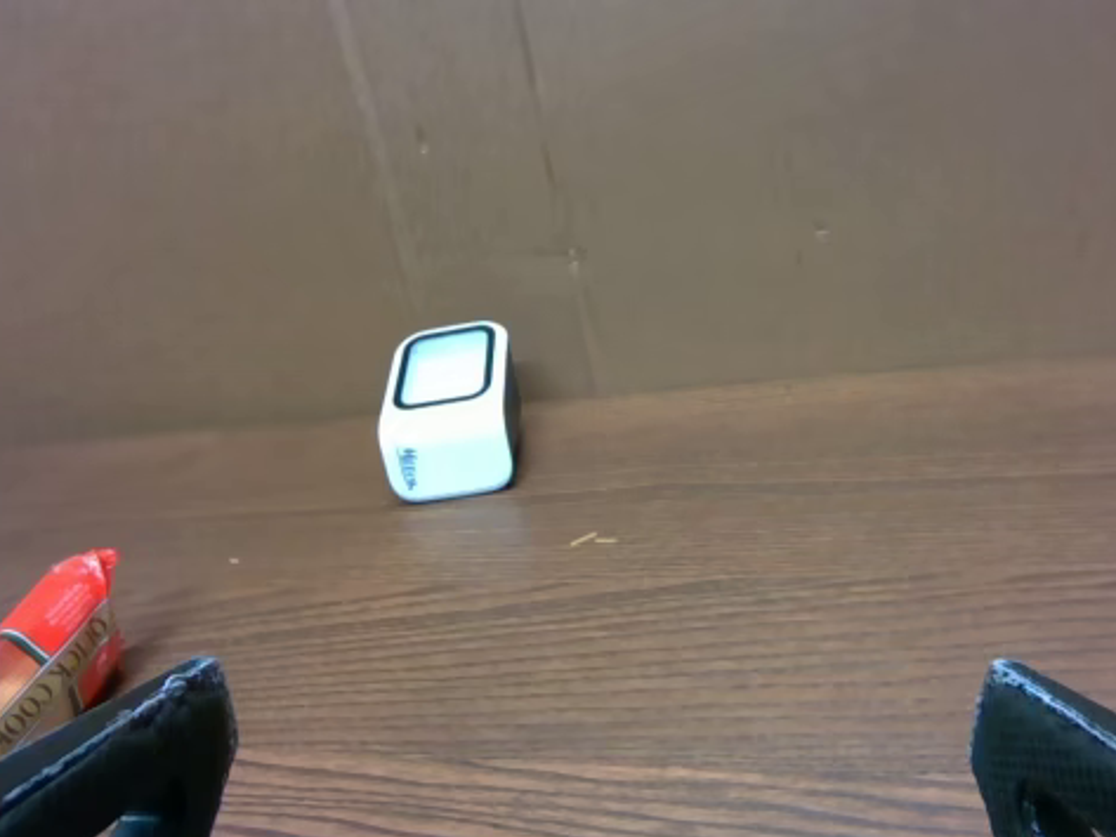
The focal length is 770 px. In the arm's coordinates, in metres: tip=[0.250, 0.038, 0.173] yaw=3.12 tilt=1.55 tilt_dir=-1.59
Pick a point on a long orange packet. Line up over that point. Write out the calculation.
Long orange packet: pixel (27, 682)
Spot straight below the gripper: below the image
Gap right in the image: about -0.298 m
Gap up in the image: about 0.194 m
Image right, in the arm's axes = (cos(yaw), sin(yaw)) = (cos(3.12), sin(3.12)) = (-1.000, 0.022)
Image up, in the arm's axes = (-sin(yaw), cos(yaw)) = (-0.022, -1.000)
Move = gap right * image right + gap up * image up = -0.298 * (-1.000, 0.022) + 0.194 * (-0.022, -1.000) = (0.294, -0.201) m
Target = tip + move = (0.250, 0.038) + (0.294, -0.201) = (0.544, -0.163) m
Length of the move = sqrt(0.294^2 + (-0.201)^2) = 0.356 m
Already lined up (within 0.02 m)? 0.356 >= 0.02, so no
